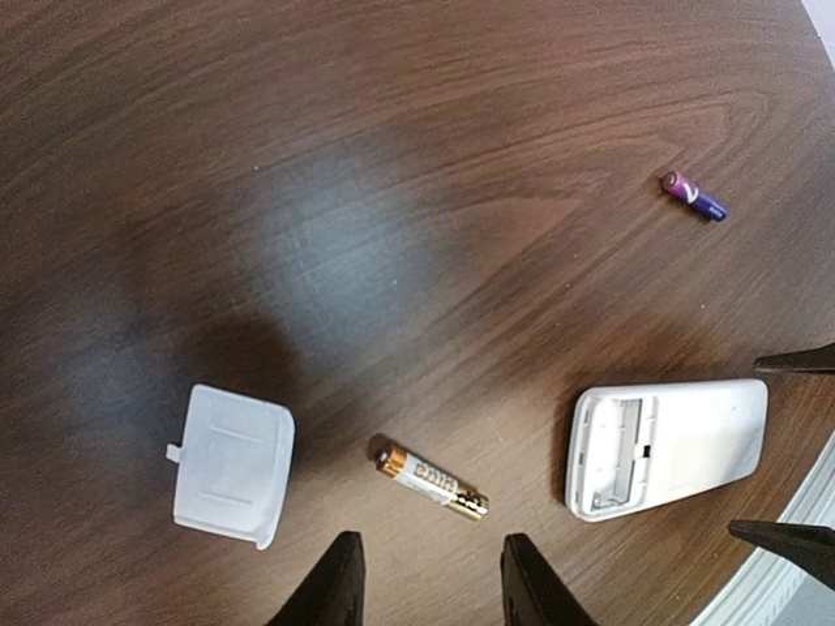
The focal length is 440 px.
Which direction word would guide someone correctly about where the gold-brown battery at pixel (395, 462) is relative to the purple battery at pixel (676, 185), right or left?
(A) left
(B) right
A
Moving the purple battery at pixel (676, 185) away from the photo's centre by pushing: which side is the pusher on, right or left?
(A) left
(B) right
A
